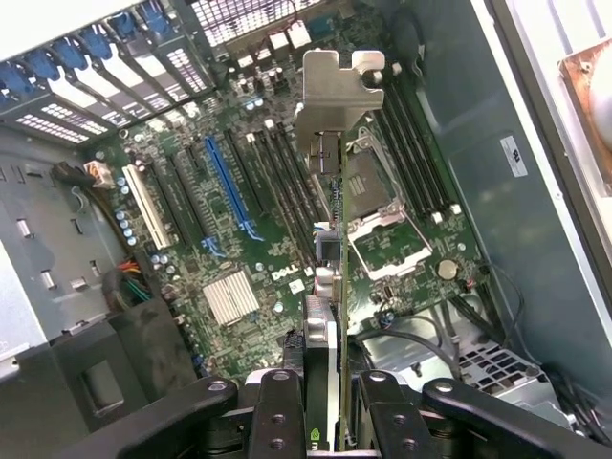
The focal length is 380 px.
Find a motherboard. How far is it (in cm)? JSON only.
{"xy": [238, 288], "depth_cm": 36.9}
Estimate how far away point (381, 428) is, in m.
0.080
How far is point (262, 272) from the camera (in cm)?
37.7
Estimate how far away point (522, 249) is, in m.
0.304
